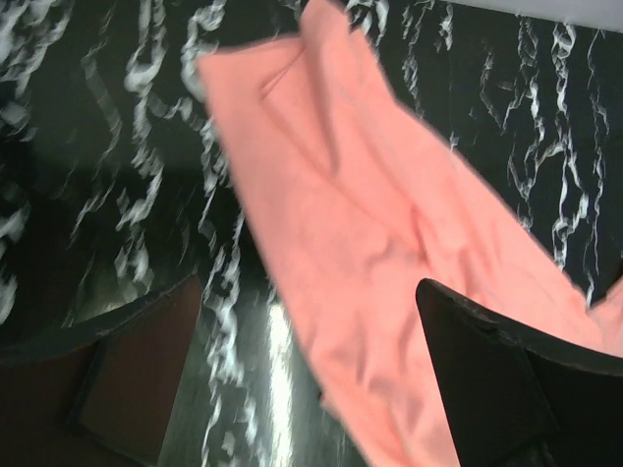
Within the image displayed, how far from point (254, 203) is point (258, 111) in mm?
71

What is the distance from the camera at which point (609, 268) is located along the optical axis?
389mm

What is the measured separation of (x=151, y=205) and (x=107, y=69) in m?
0.103

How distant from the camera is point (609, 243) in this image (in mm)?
389

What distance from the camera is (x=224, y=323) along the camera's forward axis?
29.4cm

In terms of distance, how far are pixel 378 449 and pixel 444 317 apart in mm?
256

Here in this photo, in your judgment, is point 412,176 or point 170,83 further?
point 412,176

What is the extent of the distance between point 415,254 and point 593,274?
8.02 inches

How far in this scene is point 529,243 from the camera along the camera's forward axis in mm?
365

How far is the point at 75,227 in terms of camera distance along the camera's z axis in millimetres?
270

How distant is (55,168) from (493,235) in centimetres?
36.3

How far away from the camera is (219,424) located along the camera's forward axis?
292 millimetres

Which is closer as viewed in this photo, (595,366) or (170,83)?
(595,366)

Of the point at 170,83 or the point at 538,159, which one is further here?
the point at 538,159

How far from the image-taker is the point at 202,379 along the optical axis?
290 mm

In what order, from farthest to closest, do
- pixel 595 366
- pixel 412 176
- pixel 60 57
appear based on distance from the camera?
pixel 412 176
pixel 60 57
pixel 595 366

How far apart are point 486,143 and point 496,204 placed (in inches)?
2.26

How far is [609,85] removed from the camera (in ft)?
1.282

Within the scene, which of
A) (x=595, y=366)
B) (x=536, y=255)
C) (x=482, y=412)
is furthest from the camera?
(x=536, y=255)

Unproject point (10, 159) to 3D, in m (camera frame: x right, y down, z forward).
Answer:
(-0.206, -0.050, 0.260)

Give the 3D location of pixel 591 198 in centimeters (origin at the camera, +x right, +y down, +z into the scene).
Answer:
(28.3, -3.6, 38.3)

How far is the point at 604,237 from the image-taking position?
1.271 feet

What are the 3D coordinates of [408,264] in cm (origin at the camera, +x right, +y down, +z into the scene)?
(8.4, 2.7, 33.1)
